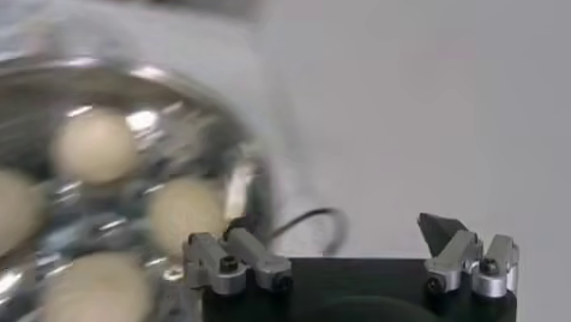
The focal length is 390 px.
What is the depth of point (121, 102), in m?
0.398
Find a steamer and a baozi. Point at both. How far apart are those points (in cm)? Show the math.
Steamer: pixel (12, 73), depth ~ 34.2 cm
Baozi: pixel (95, 147), depth ~ 35.9 cm
Gap in the image plane ~ 9.1 cm
Depth gap = 35.9 - 34.2 = 1.7 cm
Distance = sqrt(gap in the image plane**2 + depth gap**2) = sqrt(9.1**2 + 1.7**2) = 9.3 cm
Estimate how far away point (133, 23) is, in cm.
73.1
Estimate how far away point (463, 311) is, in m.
0.135
